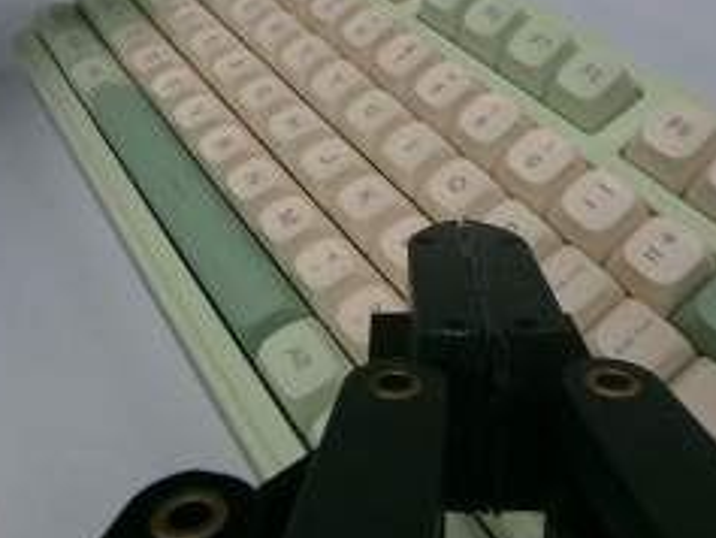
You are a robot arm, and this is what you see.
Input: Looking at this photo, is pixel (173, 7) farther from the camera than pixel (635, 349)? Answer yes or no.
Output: Yes
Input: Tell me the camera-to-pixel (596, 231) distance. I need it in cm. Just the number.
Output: 14.3
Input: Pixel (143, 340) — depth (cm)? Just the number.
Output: 19.7
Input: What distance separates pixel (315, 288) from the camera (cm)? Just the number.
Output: 15.7
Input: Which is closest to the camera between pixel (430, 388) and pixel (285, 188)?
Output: pixel (430, 388)
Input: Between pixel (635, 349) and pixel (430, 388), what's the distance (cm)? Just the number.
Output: 7.8
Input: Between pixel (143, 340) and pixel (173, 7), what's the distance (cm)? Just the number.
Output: 12.3
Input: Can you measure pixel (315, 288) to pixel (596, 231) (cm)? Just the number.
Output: 6.6
